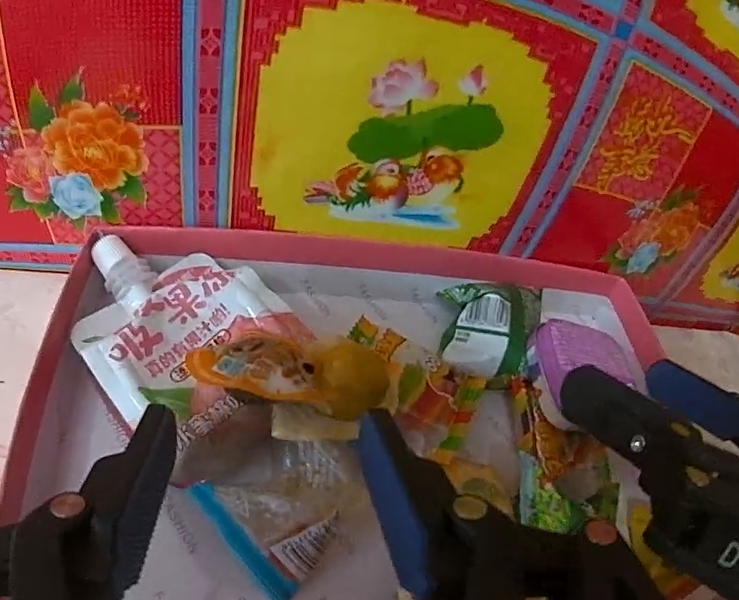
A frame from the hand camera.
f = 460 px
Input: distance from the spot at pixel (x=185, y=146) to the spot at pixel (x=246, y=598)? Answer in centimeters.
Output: My estimate is 16.0 cm.
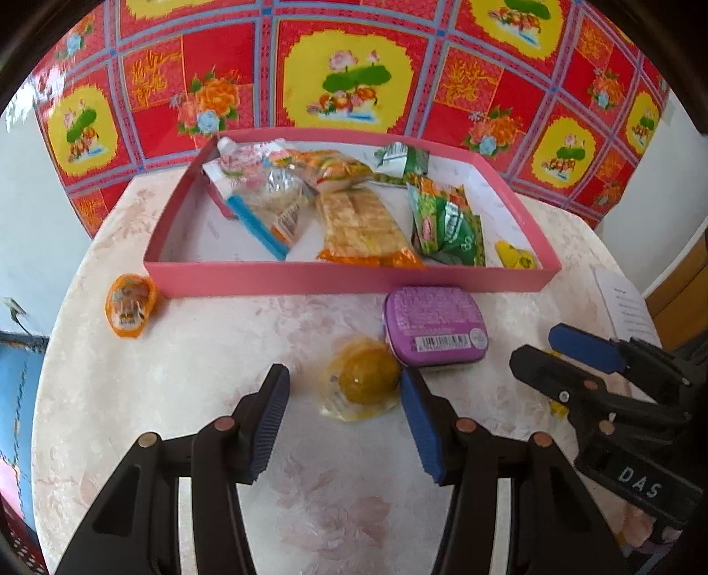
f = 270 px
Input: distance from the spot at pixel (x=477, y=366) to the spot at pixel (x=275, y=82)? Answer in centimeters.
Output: My estimate is 27.0 cm.
